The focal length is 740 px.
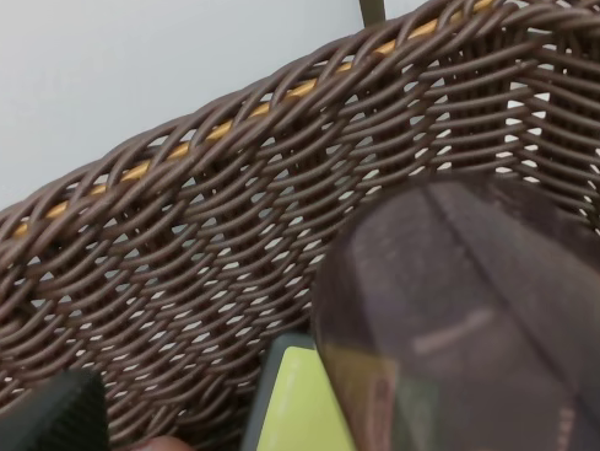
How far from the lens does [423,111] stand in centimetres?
19.6

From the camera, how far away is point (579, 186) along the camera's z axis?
214mm

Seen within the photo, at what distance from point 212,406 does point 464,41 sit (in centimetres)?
12.9

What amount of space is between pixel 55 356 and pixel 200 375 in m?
0.043

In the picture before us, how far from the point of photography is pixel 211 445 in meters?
0.232

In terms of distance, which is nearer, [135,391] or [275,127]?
[275,127]

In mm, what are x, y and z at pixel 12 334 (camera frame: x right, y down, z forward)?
(-73, 28, 195)

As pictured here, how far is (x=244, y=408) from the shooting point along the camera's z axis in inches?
9.25

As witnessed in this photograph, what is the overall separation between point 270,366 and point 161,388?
0.042 m

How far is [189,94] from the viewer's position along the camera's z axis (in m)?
0.250

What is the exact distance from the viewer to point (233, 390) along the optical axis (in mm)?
231

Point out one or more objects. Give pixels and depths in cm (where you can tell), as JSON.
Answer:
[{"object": "translucent mauve cup", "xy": [500, 328]}, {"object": "yellow-green label", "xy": [291, 425], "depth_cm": 19.4}]

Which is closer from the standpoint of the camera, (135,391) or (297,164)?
(297,164)

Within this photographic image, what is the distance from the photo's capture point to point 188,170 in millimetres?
185

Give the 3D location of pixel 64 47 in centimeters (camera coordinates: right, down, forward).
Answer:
(-6.9, -5.2, 22.2)

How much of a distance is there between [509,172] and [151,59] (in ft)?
0.378

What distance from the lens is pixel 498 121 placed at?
20.3 cm
